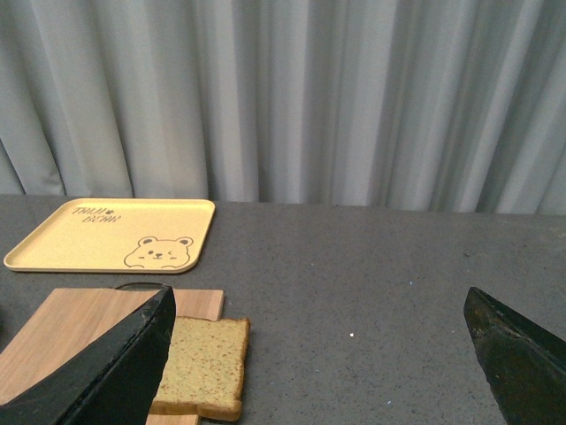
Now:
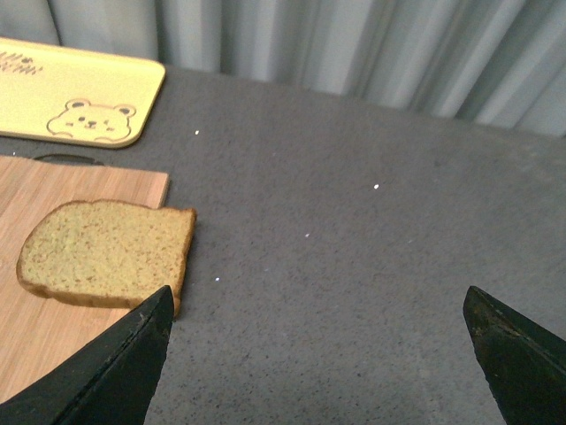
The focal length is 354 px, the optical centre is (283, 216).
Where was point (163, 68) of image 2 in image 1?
[212, 204]
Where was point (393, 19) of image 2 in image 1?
[399, 141]
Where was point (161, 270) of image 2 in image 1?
[223, 375]
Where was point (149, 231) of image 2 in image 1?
[210, 341]
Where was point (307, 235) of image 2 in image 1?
[351, 334]
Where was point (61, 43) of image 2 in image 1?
[134, 196]
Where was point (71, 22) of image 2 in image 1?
[142, 179]
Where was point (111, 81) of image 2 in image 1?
[172, 220]
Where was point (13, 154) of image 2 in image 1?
[99, 286]
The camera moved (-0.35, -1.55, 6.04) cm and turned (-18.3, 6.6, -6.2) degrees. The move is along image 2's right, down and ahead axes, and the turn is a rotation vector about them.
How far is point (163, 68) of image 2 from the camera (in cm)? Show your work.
In image 1: (212, 204)
Lens distortion: small
With the camera's turn undone = (212, 204) rotated by (18.3, -6.6, 6.2) degrees = (170, 72)
Shift in x = 170 - 163 = 7 px, too small to triangulate
Depth by eye ≈ 60.5 cm
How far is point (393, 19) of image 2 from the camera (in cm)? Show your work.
In image 1: (399, 141)
Lens distortion: small
With the camera's turn undone = (399, 141) rotated by (18.3, -6.6, 6.2) degrees = (381, 28)
Shift in x = 381 - 393 = -12 px
Pixels from centre = 381 - 283 = 98 px
Depth = (focal length * move right - pixels from centre * move ahead) / shift = (354 * (-0.35) - 98 * 6.04) / (-12) = (-123.9 - 591.92) / (-12) = -715.82 / (-12) = 59.7 cm
